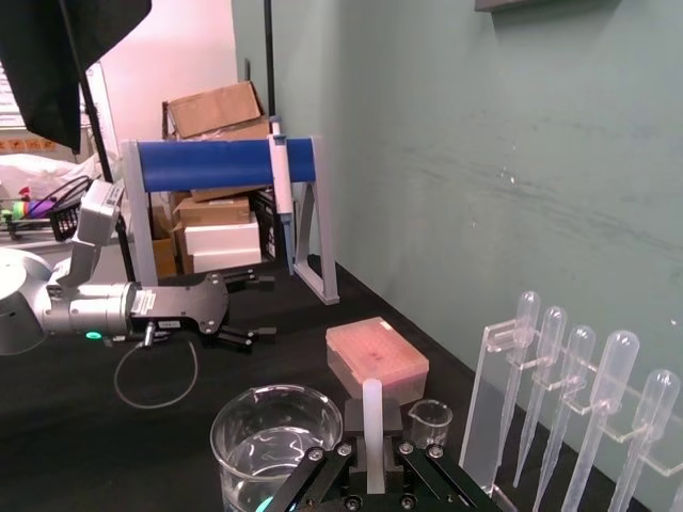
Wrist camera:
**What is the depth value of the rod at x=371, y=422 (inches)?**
6.0 inches.

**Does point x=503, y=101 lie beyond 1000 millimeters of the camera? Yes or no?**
No.

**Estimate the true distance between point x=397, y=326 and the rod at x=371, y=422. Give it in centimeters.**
52.4 centimeters.

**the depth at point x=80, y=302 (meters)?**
0.417 meters.

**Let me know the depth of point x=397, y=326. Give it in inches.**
26.3 inches.

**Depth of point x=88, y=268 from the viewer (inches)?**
15.2 inches.

